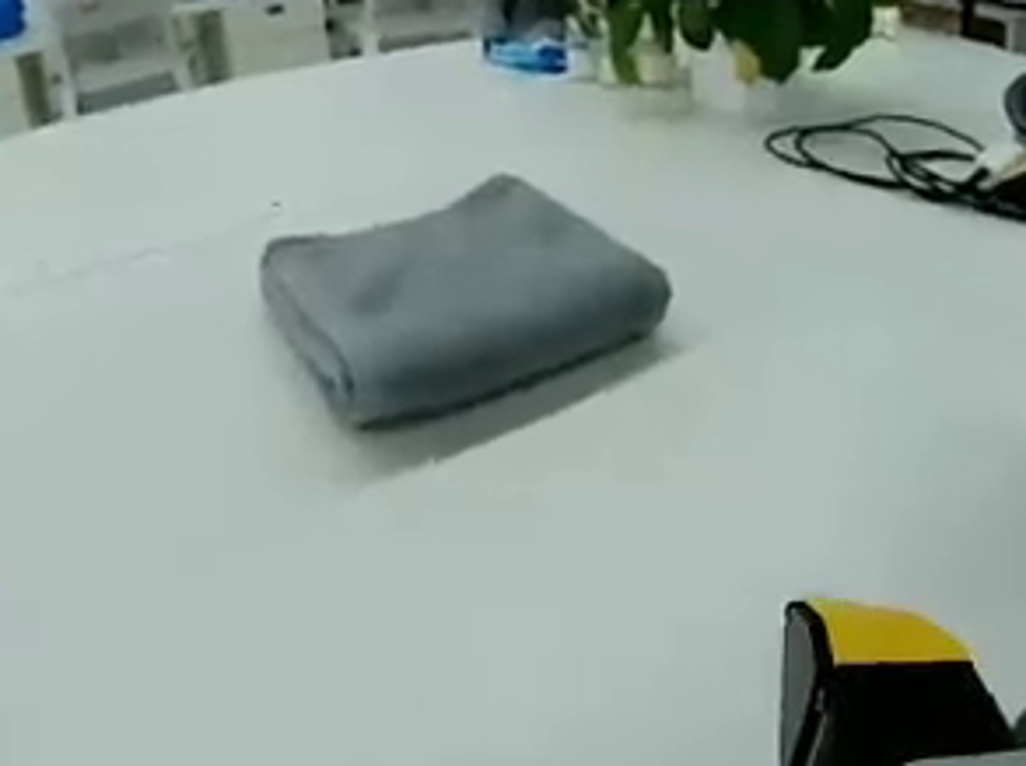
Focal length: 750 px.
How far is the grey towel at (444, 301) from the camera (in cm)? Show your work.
Actual size ≈ 18.8 cm
Opposite edges: (293, 346), (629, 248)
Size in pixels = sqrt((629 - 293)^2 + (346 - 248)^2) = 350 px
Depth = focal length * actual size / size in pixels = 750 * 18.8 / 350 = 40.3 cm
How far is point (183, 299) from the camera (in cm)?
47.8
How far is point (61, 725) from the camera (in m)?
0.200
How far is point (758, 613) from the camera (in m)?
0.225
